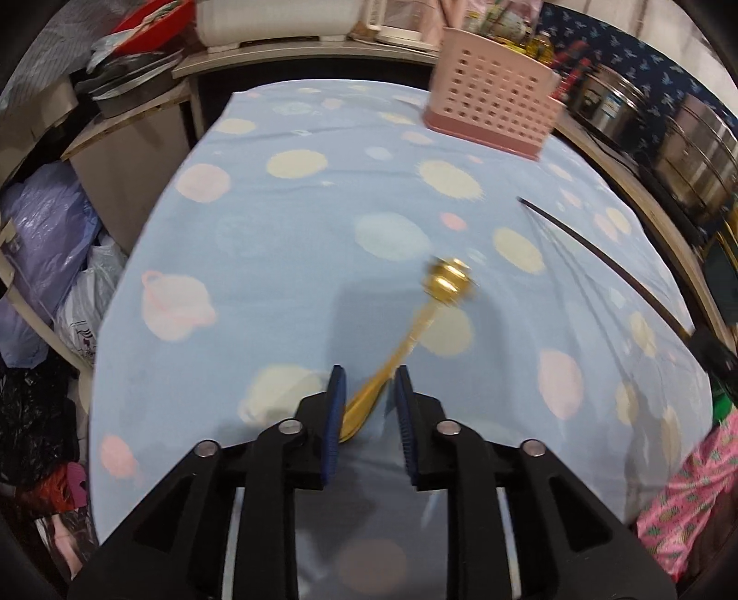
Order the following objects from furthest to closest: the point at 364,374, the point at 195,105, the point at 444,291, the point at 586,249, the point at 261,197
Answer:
the point at 195,105 → the point at 586,249 → the point at 261,197 → the point at 444,291 → the point at 364,374

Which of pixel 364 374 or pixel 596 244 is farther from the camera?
pixel 596 244

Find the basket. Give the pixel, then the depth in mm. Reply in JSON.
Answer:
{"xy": [494, 106], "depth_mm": 276}

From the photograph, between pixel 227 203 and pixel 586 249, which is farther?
pixel 586 249

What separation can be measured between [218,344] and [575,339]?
0.223 meters

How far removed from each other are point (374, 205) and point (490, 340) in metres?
0.123

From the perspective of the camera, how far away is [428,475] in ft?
0.210

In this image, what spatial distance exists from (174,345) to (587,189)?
1.724 ft

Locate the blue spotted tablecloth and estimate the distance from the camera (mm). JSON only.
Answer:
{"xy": [286, 231], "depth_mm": 172}

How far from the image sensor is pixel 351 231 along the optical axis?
180 millimetres

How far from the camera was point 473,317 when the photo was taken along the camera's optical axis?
0.158m

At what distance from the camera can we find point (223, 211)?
0.174 meters

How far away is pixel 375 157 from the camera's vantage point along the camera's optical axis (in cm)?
24.2

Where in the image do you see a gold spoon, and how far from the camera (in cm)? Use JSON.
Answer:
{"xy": [411, 337], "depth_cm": 14.5}

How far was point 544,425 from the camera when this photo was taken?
0.410 ft

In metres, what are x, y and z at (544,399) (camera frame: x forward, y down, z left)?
(0.133, 0.057, -0.100)

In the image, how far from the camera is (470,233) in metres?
0.200

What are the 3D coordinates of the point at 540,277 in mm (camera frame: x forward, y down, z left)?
(188, -17, -130)

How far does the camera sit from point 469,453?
6.5 cm

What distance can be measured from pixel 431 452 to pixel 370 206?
16.9cm
